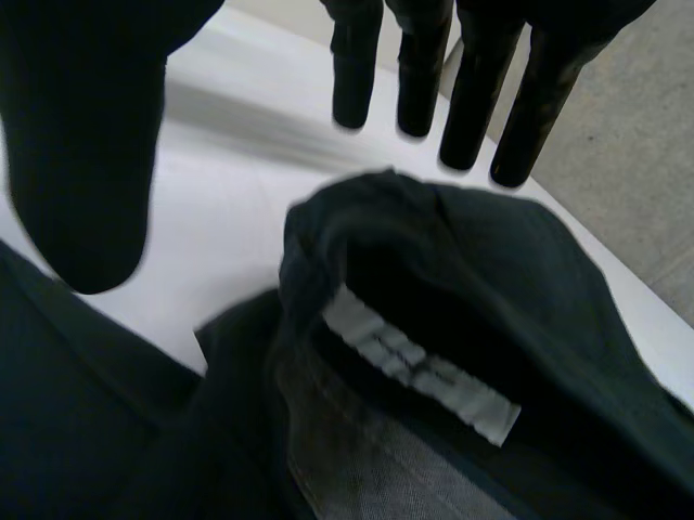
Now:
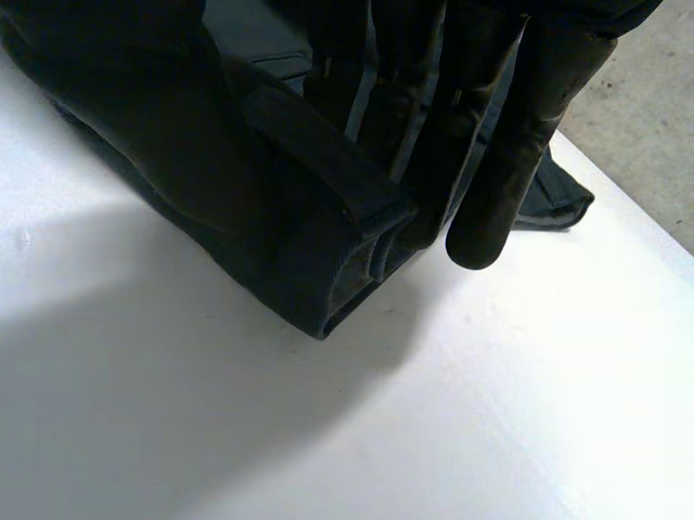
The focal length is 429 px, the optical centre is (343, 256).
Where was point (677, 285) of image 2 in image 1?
out of view
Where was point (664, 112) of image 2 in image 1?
out of view
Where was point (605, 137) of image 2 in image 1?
out of view
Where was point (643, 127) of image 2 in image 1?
out of view
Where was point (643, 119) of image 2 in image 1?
out of view
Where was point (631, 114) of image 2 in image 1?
out of view
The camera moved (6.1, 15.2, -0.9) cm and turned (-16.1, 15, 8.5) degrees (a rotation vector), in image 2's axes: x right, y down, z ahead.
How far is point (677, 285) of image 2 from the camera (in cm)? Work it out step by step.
Same point in image 1: out of view, so can't triangulate
Depth by eye: about 43.7 cm
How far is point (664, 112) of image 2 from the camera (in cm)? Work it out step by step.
Same point in image 1: out of view, so can't triangulate
Depth by eye: about 52.3 cm
